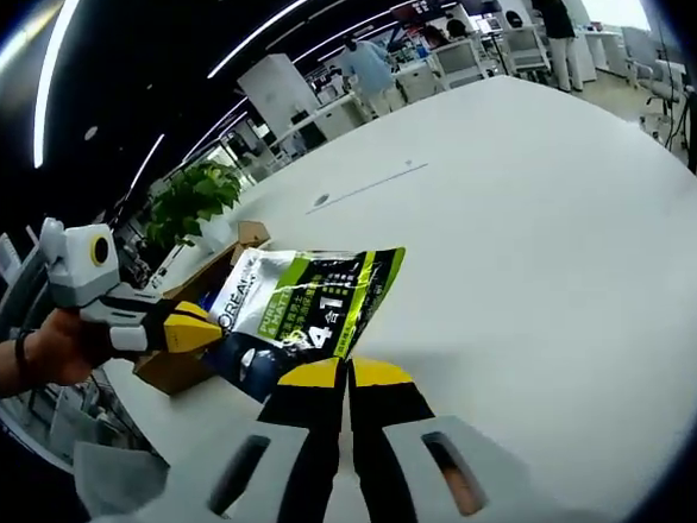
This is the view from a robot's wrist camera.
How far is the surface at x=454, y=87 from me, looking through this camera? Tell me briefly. Roughly 1782 millimetres from the viewpoint.
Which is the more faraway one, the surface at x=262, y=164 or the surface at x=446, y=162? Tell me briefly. Probably the surface at x=262, y=164.
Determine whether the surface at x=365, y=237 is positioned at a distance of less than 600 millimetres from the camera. Yes
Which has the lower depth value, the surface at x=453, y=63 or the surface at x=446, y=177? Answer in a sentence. The surface at x=446, y=177 is closer.
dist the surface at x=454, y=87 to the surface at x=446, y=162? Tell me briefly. Straight line: 2170 millimetres.
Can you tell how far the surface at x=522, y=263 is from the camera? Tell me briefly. Estimated at 201 millimetres.
